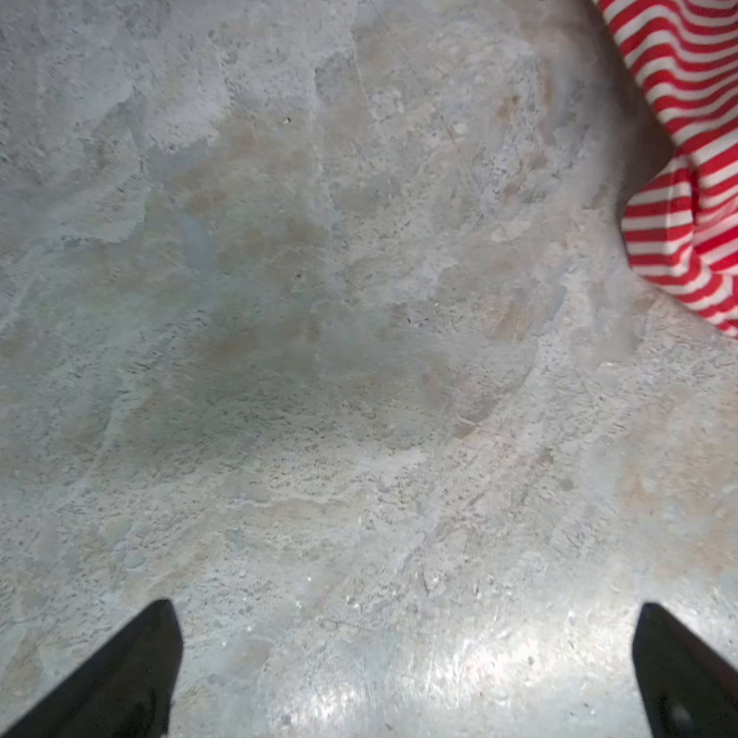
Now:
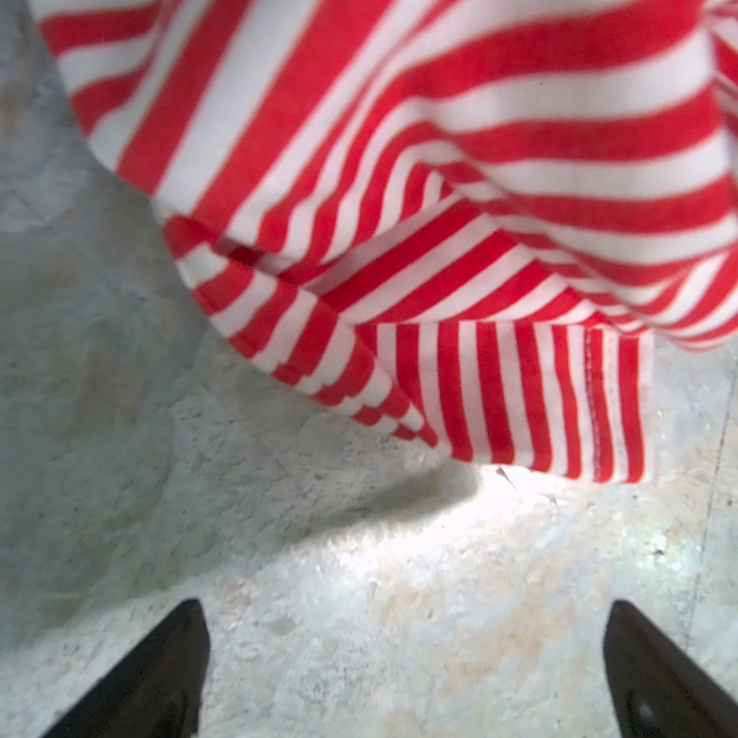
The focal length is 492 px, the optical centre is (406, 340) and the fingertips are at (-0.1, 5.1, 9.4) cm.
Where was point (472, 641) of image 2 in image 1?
[675, 544]
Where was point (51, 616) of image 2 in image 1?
[458, 431]
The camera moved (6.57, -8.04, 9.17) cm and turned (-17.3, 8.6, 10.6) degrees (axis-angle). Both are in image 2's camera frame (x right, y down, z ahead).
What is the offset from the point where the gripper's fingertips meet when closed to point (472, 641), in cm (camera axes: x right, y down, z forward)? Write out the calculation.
Match in image 1: (675, 544)
Lens distortion: small
Without the rotation = (675, 544) rotated by (17.3, -8.6, -10.6) degrees = (589, 339)
Parallax in y = 339 - 641 = -302 px
Pixels from centre = 339 - 340 = -1 px
Depth = (focal length * move down - pixels from centre * move ahead) / parallax = (492 * (-8.04) - (-1) * 9.17) / (-302) = (-3955.68 - (-9.17)) / (-302) = -3946.51 / (-302) = 13.1 cm
Right of the camera ~ 1.8 cm
Down from the camera ~ 7.5 cm
Offset = (right, down, depth) - fingertips = (1.8, 7.5, 13.1) - (-0.1, 5.1, 9.4) = (1.9, 2.4, 3.7) cm
Would closing now pinch that exact spot? no
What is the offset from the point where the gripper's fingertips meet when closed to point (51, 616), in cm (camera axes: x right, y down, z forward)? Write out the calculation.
Match in image 1: (458, 431)
Lens distortion: small
Without the rotation = (458, 431) rotated by (17.3, -8.6, -10.6) degrees = (386, 277)
Parallax in y = 277 - 616 = -339 px
Pixels from centre = 277 - 340 = -63 px
Depth = (focal length * move down - pixels from centre * move ahead) / parallax = (492 * (-8.04) - (-63) * 9.17) / (-339) = (-3955.68 - (-577.71)) / (-339) = -3377.97 / (-339) = 10.0 cm
Right of the camera ~ -7.2 cm
Down from the camera ~ 5.2 cm
Offset = (right, down, depth) - fingertips = (-7.2, 5.2, 10.0) - (-0.1, 5.1, 9.4) = (-7.1, 0.1, 0.6) cm
Would closing now pinch that exact spot? no
